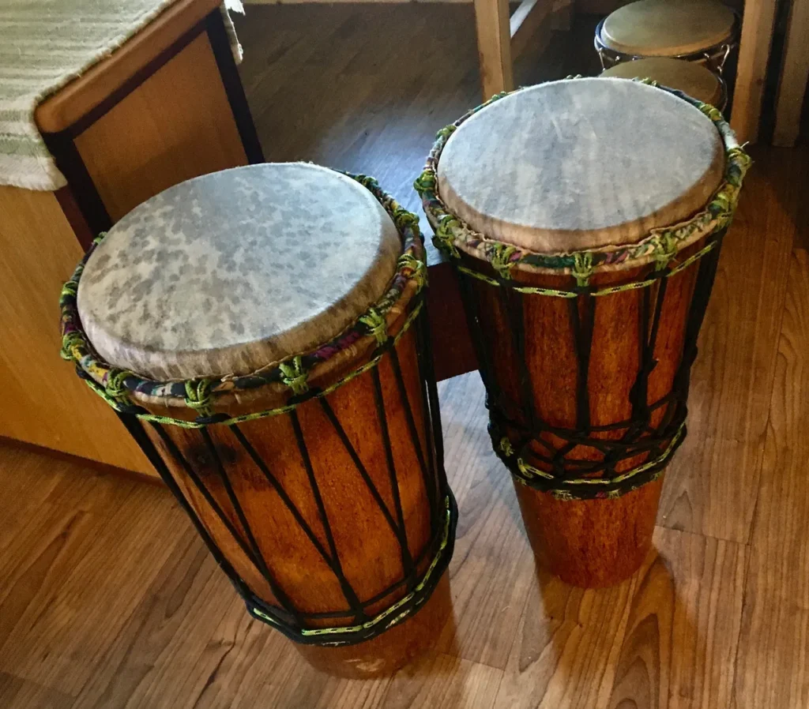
How wide does the drum rim at (272, 373) measure?

310 mm.

What's the distance to the drum rim at (272, 373) from the camera position?

1029 mm.

